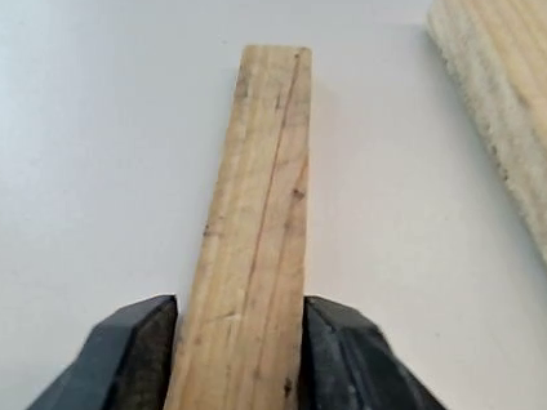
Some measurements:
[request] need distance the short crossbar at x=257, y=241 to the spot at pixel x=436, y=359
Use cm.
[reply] My estimate is 5.3 cm.
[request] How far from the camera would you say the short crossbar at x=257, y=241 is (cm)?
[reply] Around 10.1 cm.
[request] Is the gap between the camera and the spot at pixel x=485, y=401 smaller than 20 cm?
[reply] Yes
